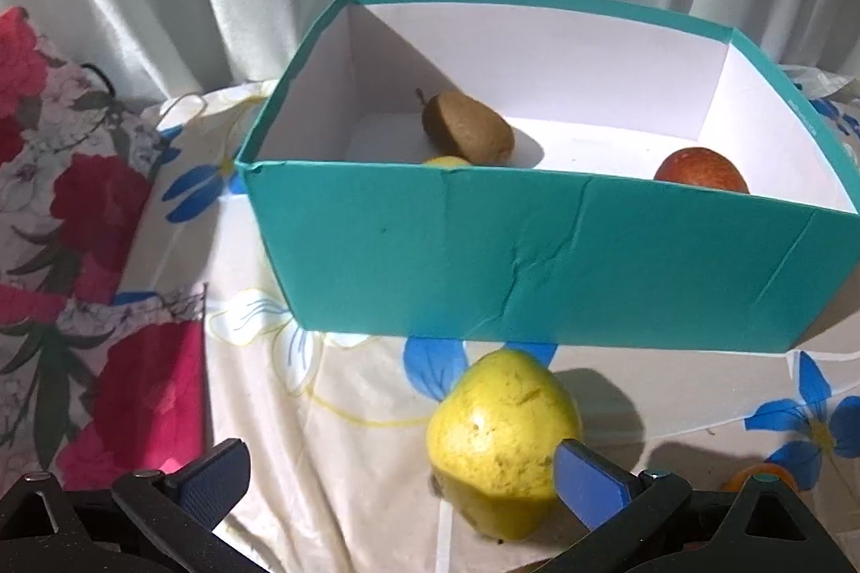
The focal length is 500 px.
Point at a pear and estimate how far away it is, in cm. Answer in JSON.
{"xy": [496, 431], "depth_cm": 16.6}
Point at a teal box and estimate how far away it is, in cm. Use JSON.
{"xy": [566, 245], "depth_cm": 18.5}
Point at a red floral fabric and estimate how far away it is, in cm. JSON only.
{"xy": [7, 182], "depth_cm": 23.1}
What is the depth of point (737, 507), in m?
0.07
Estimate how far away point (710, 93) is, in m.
0.30
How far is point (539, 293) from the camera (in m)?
0.21
